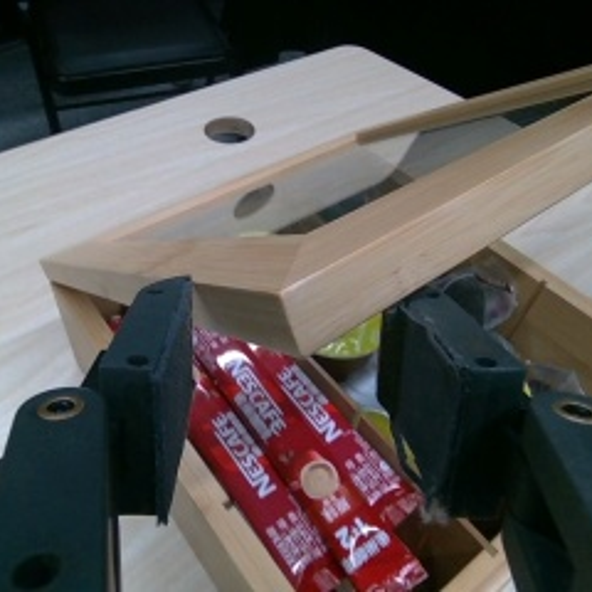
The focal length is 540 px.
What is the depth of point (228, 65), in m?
1.153
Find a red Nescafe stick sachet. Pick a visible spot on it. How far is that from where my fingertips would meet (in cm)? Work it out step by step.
Where the fingertips would meet: pixel (289, 331), depth ≈ 11.4 cm
Red Nescafe stick sachet: pixel (220, 437), depth ≈ 22.3 cm
Forward = object depth - fingertip depth = 22.3 - 11.4 = 10.9 cm
Right of the fingertips ≈ -1.9 cm
Down from the fingertips ≈ 5.2 cm
Straight-line distance = √(forward² + right² + down²) = √(10.9² + (-1.9)² + 5.2²) = 12.2 cm
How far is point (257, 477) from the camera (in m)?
0.214
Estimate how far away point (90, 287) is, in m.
0.228
